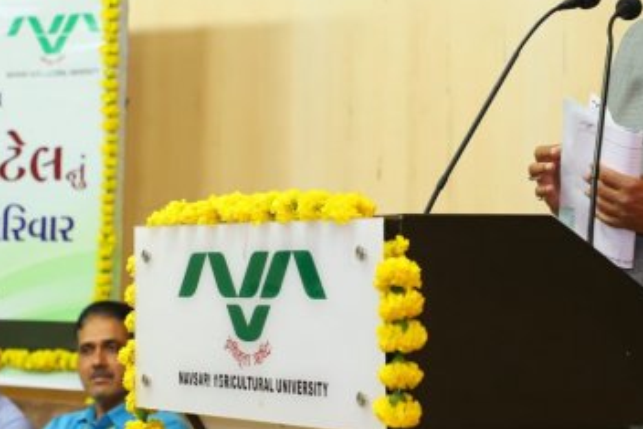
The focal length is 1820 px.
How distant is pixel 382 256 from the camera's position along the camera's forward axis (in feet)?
6.74

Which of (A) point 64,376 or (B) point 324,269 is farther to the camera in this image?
(A) point 64,376

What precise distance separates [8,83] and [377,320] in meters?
4.21

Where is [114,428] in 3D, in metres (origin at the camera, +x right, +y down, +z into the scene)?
(-0.58, 0.60, 5.09)

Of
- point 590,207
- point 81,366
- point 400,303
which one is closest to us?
point 400,303

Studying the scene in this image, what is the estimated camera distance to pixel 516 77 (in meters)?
5.44

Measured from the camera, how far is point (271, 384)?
2.24 m

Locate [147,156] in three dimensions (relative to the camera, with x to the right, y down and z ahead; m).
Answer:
(-0.60, -0.20, 6.22)

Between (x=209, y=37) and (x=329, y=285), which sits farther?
(x=209, y=37)

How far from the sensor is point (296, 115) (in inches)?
231

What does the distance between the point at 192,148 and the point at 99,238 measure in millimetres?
490

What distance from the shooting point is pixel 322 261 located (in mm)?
2183

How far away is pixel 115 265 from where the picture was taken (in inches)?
233

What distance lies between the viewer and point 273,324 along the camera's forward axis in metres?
2.24

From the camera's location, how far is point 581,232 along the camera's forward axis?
8.02 ft

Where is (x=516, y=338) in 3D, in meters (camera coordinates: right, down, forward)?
(0.22, 0.14, 2.07)

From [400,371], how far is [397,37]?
148 inches

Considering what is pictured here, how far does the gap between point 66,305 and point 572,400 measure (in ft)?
12.9

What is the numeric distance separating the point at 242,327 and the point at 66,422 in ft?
10.1

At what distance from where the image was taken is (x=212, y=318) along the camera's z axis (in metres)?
2.34

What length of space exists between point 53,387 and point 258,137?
3.46ft

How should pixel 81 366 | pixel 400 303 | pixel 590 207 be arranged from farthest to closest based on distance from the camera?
1. pixel 81 366
2. pixel 590 207
3. pixel 400 303

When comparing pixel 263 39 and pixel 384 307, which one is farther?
pixel 263 39
